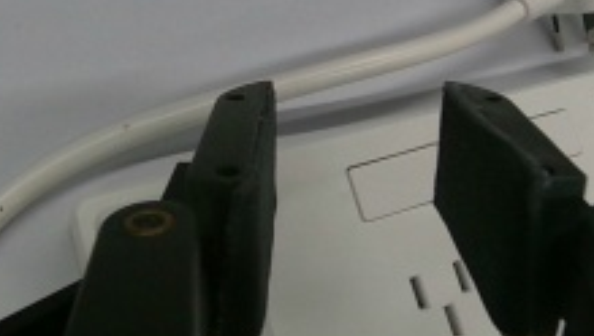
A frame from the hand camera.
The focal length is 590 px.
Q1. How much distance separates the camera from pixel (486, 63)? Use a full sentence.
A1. The distance from the camera to pixel (486, 63) comes out to 19.4 centimeters.

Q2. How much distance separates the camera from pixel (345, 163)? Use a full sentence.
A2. The distance from the camera to pixel (345, 163) comes out to 14.3 centimeters.

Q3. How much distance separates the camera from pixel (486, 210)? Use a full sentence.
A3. The distance from the camera to pixel (486, 210) comes out to 9.1 centimeters.

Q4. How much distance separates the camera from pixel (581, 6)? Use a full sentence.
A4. The distance from the camera to pixel (581, 6) comes out to 17.7 centimeters.

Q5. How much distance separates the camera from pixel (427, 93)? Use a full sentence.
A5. The distance from the camera to pixel (427, 93) comes out to 18.5 centimeters.

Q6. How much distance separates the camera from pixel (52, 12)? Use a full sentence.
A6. The distance from the camera to pixel (52, 12) comes out to 15.5 centimeters.

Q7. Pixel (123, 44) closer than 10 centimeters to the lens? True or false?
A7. False

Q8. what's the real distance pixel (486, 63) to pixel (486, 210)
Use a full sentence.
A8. The direct distance between pixel (486, 63) and pixel (486, 210) works out to 11.7 centimeters.

